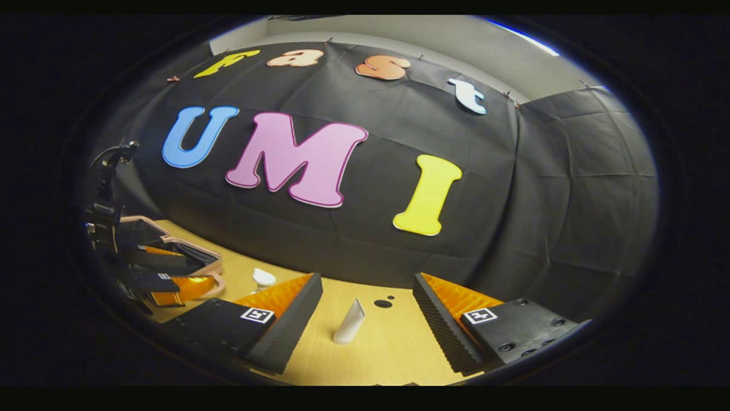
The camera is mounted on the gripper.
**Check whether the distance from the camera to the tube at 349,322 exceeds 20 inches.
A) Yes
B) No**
B) No

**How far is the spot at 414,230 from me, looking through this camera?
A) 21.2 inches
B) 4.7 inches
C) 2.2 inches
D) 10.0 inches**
A) 21.2 inches

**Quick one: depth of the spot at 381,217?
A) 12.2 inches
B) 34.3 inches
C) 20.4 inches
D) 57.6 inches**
C) 20.4 inches

